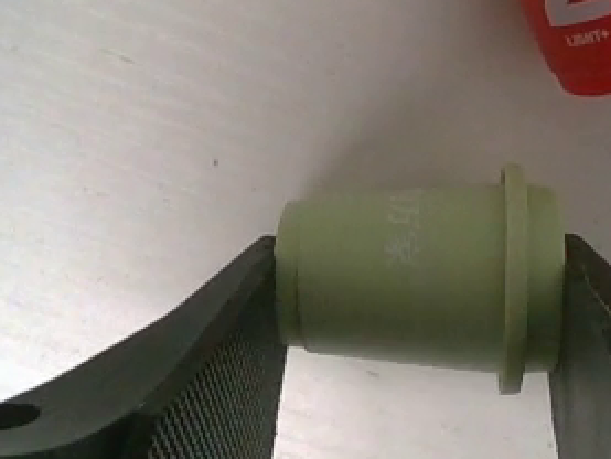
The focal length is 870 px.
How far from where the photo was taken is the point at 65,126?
0.155 m

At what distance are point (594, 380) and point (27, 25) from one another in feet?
0.359

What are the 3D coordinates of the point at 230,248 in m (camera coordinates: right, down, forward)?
(-0.013, 0.003, 0.160)

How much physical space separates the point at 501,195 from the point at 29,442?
0.287 feet

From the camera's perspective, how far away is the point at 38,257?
16.0 centimetres

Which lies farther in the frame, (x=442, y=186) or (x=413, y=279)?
(x=442, y=186)

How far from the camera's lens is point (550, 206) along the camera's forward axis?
13.3 cm

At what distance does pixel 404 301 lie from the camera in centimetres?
13.4

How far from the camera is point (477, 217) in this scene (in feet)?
0.440

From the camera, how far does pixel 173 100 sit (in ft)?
0.506

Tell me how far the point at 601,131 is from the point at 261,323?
0.076 metres

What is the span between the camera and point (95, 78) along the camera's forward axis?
153 mm

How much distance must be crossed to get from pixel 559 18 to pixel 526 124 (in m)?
0.028

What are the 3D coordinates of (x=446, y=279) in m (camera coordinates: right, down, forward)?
(0.022, 0.007, 0.132)

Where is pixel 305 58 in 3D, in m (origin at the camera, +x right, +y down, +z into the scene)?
(0.000, -0.030, 0.153)

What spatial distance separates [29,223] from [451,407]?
0.275 feet

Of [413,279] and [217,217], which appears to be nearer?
[413,279]

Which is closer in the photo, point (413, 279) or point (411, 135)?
point (413, 279)

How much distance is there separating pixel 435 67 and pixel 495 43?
0.012 meters

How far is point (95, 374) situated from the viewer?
0.308 ft

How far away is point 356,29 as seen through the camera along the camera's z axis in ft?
0.497
